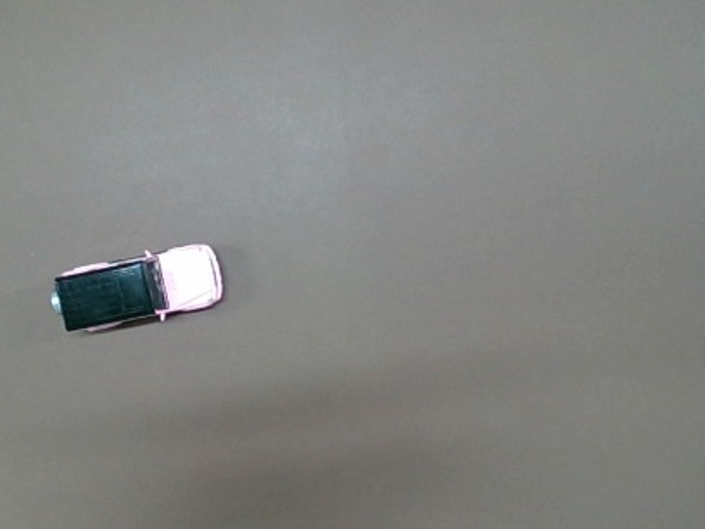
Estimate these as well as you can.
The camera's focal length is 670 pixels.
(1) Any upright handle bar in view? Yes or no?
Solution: no
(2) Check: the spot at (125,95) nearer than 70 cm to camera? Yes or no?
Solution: yes
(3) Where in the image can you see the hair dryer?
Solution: I don't see any hair dryer in this image.
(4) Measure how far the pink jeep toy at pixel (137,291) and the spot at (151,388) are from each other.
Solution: Roughly 9.3 cm.
